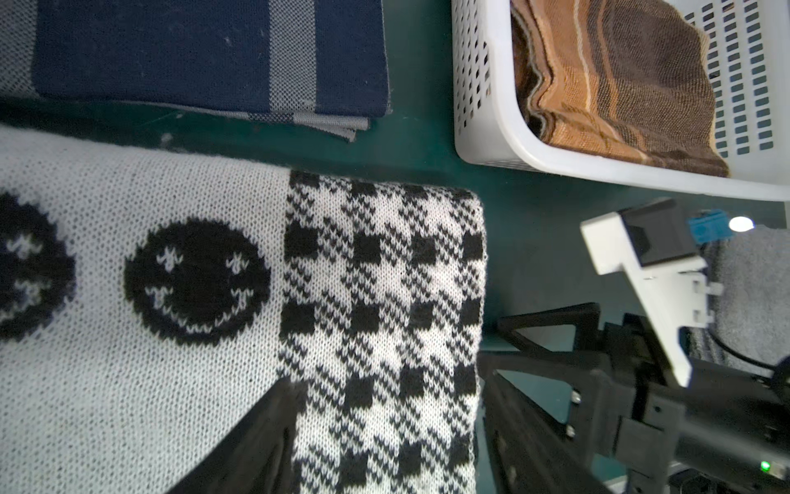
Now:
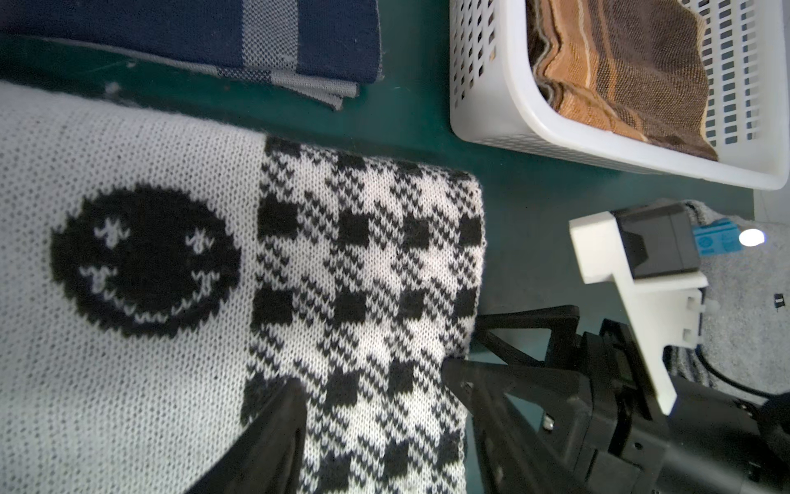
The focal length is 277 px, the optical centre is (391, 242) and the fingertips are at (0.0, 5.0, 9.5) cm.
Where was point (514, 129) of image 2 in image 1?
[510, 155]
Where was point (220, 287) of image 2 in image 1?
[254, 302]
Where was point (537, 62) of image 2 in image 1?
[530, 94]
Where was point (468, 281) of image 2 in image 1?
[472, 292]
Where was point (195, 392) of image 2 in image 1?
[233, 393]
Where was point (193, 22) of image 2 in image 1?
[229, 79]
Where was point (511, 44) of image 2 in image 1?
[499, 85]
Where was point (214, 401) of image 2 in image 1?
[249, 400]
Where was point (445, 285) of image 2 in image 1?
[451, 296]
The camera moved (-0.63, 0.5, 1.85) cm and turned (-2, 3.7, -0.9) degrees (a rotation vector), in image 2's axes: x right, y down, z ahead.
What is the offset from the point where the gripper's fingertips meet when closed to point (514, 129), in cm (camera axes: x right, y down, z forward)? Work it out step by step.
Match in image 1: (510, 155)
Lens distortion: small
Corrected for the turn = (510, 155) rotated by (2, -3.7, 0.9) degrees = (492, 148)
Disparity in x = 492 − 514 = -22 px
Pixels from centre = 492 − 391 = 101 px
Depth = (focal length × move right − pixels from centre × move ahead) / disparity = (277 × (-0.63) − 101 × 1.85) / (-22) = (-174.51 − 186.85) / (-22) = -361.36 / (-22) = 16.4 cm
Right of the camera ≈ 7.3 cm
Down from the camera ≈ -6.3 cm
From the fingertips = (right, down, depth) − fingertips = (7.3, -6.3, 16.4) − (0.0, 5.0, 9.5) = (7.3, -11.3, 6.9) cm
Would the fingertips close on that exact spot? no
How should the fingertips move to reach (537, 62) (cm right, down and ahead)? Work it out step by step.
Match in image 1: (530, 94)
Lens distortion: small
Corrected for the turn = (530, 94) rotated by (2, -3.7, 0.9) degrees = (513, 88)
Disparity in y = 88 − 62 = 26 px
Pixels from centre = 88 − 242 = -154 px
Depth = (focal length × move down − pixels from centre × move ahead) / disparity = (277 × 0.5 − (-154) × 1.85) / 26 = (138.5 − (-284.9)) / 26 = 423.4 / 26 = 16.3 cm
Right of the camera ≈ 8.6 cm
Down from the camera ≈ -10.0 cm
From the fingertips = (right, down, depth) − fingertips = (8.6, -10.0, 16.3) − (0.0, 5.0, 9.5) = (8.6, -15.0, 6.8) cm
Would the fingertips close on that exact spot? no
